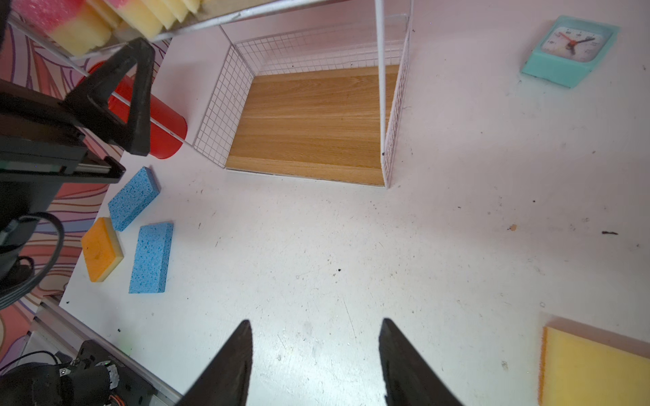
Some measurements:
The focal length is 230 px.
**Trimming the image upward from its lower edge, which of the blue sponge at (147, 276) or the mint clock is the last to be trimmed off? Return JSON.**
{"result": "the mint clock"}

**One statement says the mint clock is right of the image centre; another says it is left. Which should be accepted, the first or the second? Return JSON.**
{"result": "the first"}

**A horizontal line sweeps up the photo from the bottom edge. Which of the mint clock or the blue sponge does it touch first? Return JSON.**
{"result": "the blue sponge"}

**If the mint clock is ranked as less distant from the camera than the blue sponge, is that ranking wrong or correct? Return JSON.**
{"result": "correct"}

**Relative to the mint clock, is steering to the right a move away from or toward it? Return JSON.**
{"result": "toward"}

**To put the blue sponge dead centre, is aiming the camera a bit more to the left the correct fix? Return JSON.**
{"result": "yes"}

